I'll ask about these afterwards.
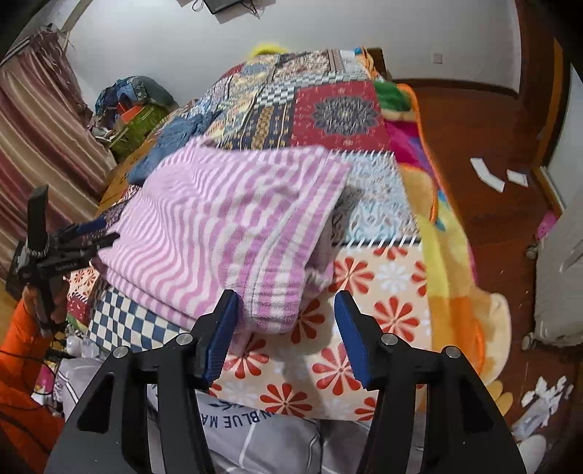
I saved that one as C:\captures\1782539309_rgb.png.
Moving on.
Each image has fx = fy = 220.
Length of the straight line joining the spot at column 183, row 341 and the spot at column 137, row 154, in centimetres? 124.5 cm.
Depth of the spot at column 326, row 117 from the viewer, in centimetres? 34.4 cm.
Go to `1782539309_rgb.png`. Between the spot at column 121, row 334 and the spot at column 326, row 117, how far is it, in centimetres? 45.0 cm.
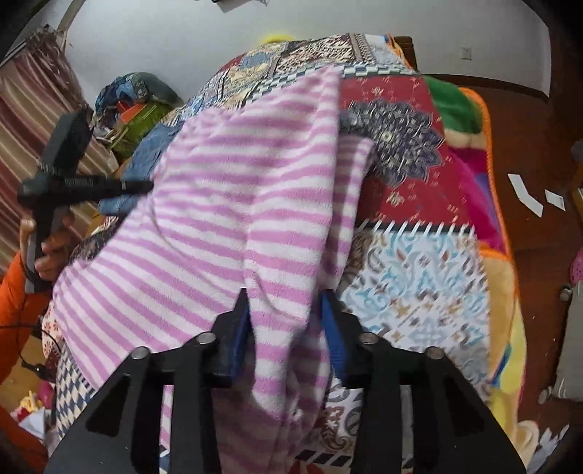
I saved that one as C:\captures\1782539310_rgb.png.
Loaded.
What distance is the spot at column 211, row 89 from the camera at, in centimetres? 55.4 cm.
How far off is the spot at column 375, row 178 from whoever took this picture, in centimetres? 16.8 cm.
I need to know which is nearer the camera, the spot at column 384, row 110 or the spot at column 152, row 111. The spot at column 384, row 110.
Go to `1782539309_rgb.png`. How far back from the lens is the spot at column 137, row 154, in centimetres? 94.4 cm.
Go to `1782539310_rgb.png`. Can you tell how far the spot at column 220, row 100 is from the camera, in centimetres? 50.1 cm.
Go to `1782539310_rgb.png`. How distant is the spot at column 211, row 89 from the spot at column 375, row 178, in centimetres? 64.5 cm.
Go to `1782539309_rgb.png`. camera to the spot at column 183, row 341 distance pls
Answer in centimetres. 7.5 cm.
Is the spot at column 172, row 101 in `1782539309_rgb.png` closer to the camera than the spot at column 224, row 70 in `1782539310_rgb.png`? No.
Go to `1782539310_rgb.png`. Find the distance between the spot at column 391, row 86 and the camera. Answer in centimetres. 20.5 cm.
